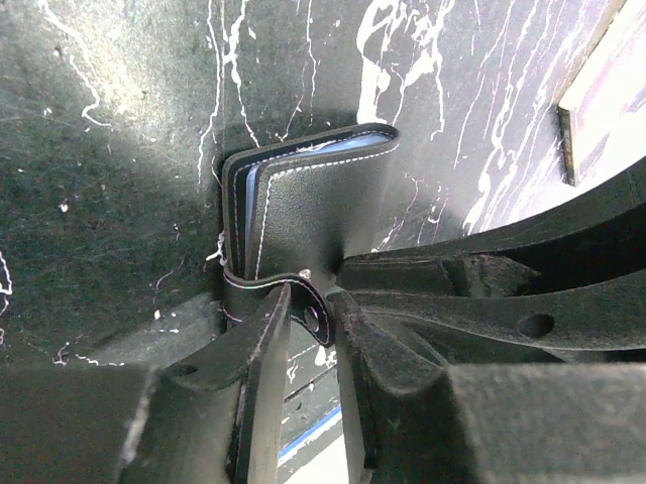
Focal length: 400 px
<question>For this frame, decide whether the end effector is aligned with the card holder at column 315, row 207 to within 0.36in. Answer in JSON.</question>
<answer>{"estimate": false}</answer>
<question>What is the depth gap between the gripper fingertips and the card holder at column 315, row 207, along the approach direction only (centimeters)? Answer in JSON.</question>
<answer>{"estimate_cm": 2.5}</answer>
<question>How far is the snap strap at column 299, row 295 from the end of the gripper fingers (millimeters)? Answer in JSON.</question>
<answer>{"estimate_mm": 5}</answer>
